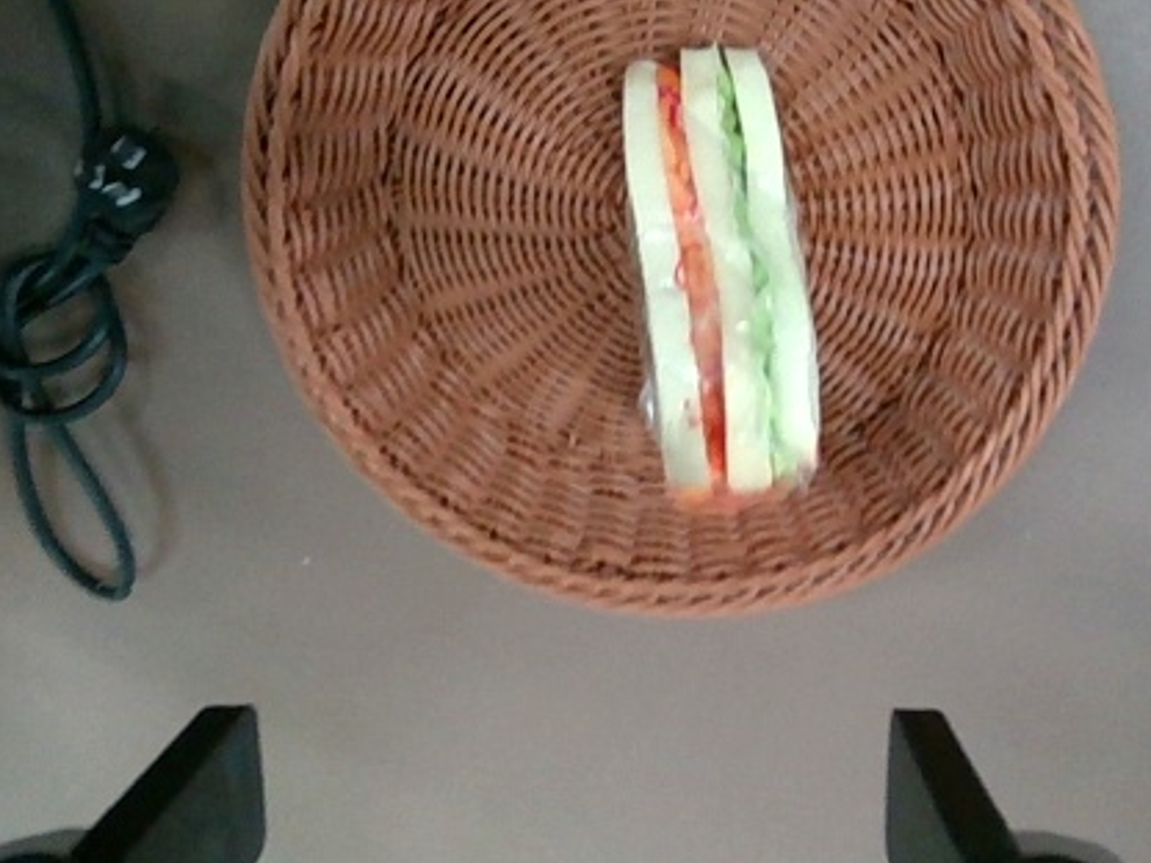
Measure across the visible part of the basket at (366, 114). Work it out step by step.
Real size ≈ 29.0 cm
Opposite edges: (244, 185), (1119, 185)
Size in pixels = 1119 - 244 = 875 px
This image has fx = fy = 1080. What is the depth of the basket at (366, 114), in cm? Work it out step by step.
Depth = focal length * real size / size in pixels = 1080 * 29.0 / 875 = 35.8 cm
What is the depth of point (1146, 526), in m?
0.44
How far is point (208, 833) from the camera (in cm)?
13.1
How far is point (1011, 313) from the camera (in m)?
0.38
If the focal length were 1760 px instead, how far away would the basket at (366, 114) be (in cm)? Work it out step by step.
Depth = focal length * real size / size in pixels = 1760 * 29.0 / 875 = 58.3 cm
